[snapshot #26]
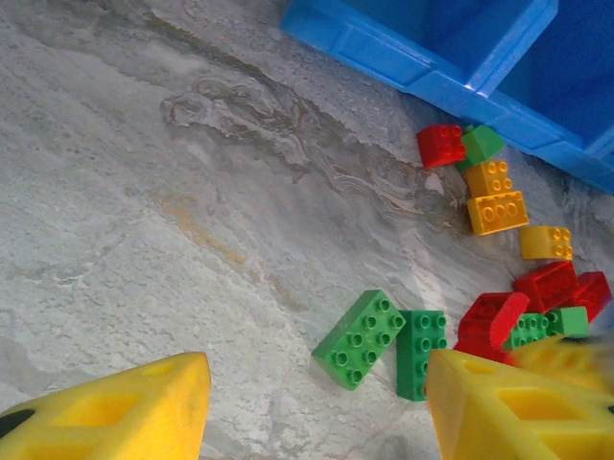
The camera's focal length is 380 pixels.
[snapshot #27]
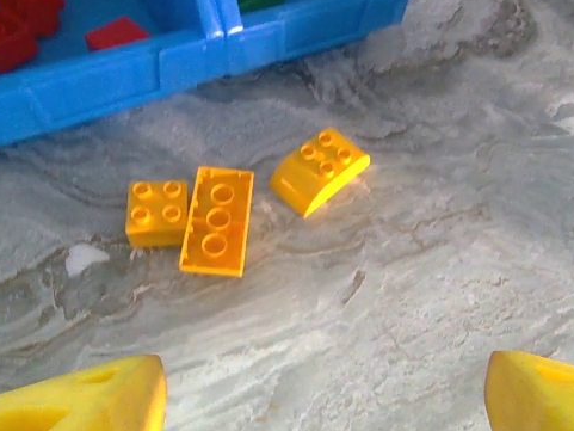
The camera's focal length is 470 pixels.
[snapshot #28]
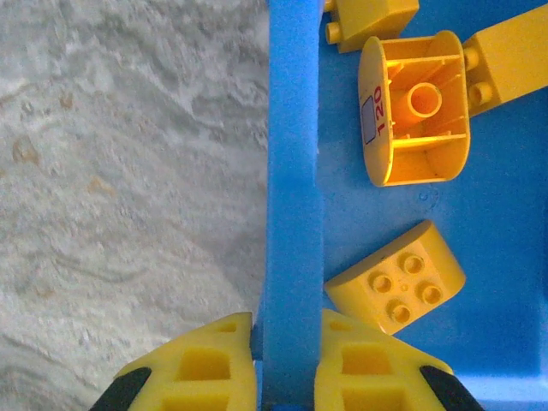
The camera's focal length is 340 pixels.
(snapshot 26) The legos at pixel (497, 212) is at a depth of 329 mm.
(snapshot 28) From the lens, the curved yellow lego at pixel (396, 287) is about 149 mm away.
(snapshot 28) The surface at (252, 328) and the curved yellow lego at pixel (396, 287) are 93 mm apart.
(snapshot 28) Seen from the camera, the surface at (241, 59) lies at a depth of 173 mm.
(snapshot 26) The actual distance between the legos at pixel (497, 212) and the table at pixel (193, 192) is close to 255 mm.
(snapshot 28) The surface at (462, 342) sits 167 mm from the camera.
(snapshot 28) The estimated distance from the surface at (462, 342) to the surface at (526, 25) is 147 mm.
